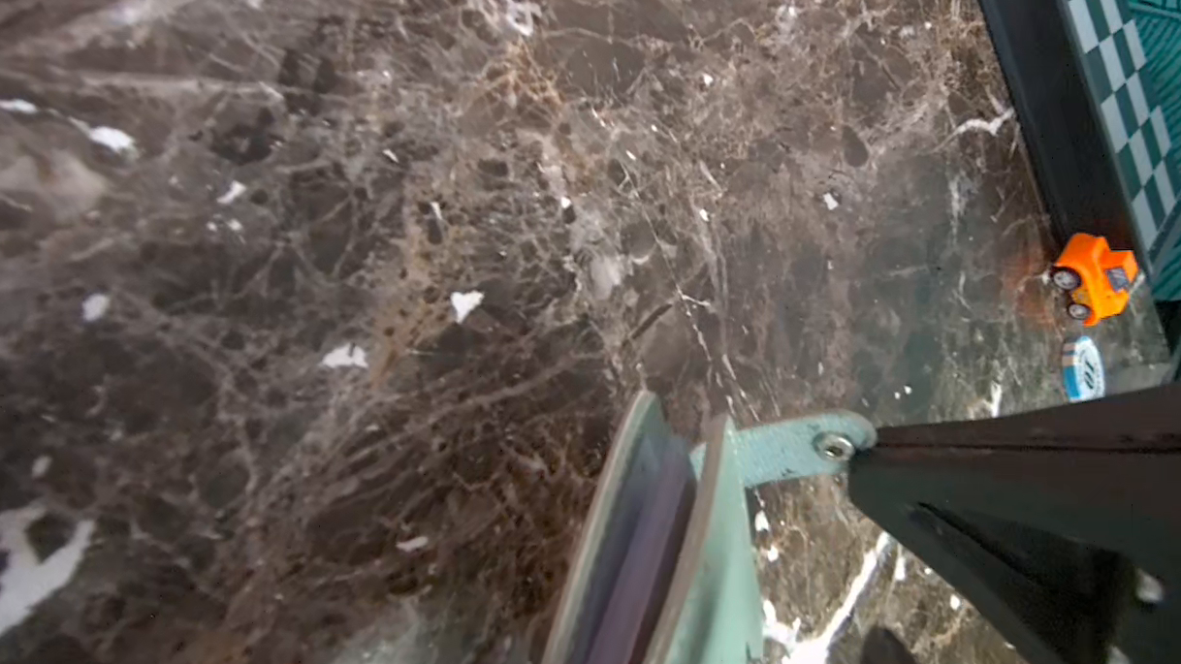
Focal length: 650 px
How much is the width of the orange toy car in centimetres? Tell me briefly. Maybe 4.6 cm.
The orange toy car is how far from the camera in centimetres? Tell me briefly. The depth is 35.7 cm.
